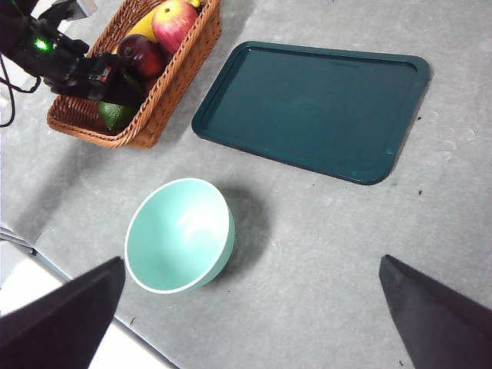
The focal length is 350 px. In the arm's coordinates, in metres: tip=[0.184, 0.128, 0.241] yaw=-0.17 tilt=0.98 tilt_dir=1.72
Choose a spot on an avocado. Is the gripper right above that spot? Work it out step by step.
Avocado: at (116, 116)
Where the gripper would land: (357, 341)
Error right in the picture ≈ -0.276 m
Error up in the picture ≈ 0.288 m
Picture right, in the arm's axes = (cos(yaw), sin(yaw)) = (cos(-0.17), sin(-0.17)) = (0.986, -0.169)
Picture up, in the arm's axes = (-sin(yaw), cos(yaw)) = (0.169, 0.986)
Move = error right × picture right + error up × picture up = -0.276 × (0.986, -0.169) + 0.288 × (0.169, 0.986) = (-0.223, 0.331) m
Goal = tip + move = (0.184, 0.128) + (-0.223, 0.331) = (-0.039, 0.459) m
Distance to move = √((-0.223)² + 0.331²) = 0.399 m
Lined up (within 0.02 m)? 0.399 ≥ 0.02, so no
